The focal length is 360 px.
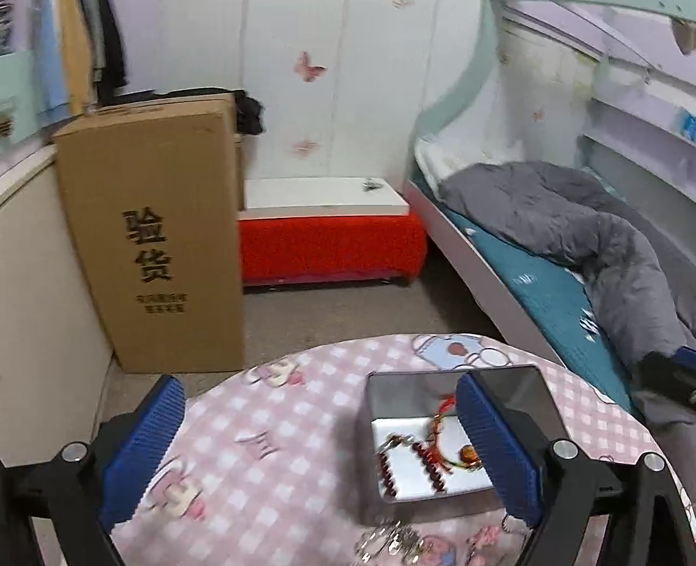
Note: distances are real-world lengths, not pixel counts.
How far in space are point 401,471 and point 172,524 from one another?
170 millimetres

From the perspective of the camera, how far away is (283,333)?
1.307m

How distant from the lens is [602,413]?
29.4cm

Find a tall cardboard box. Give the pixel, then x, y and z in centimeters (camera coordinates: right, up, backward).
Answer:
(154, 233), at (-47.4, 12.2, -79.2)

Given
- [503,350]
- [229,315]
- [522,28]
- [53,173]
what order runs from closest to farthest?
1. [503,350]
2. [53,173]
3. [229,315]
4. [522,28]

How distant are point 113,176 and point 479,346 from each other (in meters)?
0.801

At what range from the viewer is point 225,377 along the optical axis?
1126 mm

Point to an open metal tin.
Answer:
(367, 443)

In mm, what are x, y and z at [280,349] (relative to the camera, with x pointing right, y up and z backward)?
(-236, -235, -1245)

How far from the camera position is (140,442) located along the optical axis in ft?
0.239

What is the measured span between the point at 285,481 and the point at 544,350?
835 millimetres

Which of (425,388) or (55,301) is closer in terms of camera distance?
(425,388)

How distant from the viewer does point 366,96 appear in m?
1.377

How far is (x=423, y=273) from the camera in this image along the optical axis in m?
1.715

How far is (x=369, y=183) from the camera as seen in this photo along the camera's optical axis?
5.035 feet

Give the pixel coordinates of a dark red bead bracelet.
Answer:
[405, 468]

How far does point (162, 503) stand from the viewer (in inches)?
7.69

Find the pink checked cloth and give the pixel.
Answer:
(260, 478)

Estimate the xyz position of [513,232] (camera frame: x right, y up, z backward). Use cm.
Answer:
(57.5, 17.3, -114.9)

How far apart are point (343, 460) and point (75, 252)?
913 mm

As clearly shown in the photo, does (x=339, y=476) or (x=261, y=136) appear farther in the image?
(x=261, y=136)
